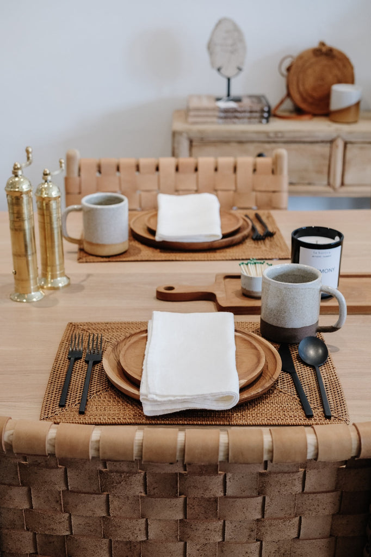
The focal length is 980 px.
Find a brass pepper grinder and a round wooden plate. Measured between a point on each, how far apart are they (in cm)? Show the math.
Brass pepper grinder: at (23, 234), depth: about 171.8 cm
Round wooden plate: at (244, 393), depth: about 141.3 cm
Difference in the image plane: about 44.1 cm
Depth difference = 171.8 - 141.3 = 30.5 cm
Total distance = sqrt(difference in the image plane^2 + depth difference^2) = sqrt(44.1^2 + 30.5^2) = 53.6 cm
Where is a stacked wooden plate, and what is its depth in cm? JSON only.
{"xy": [246, 360], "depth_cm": 149.0}
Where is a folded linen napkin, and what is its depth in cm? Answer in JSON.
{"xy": [189, 363], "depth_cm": 145.0}
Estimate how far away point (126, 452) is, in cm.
123.1
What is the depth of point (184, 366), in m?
1.44
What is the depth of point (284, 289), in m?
1.53
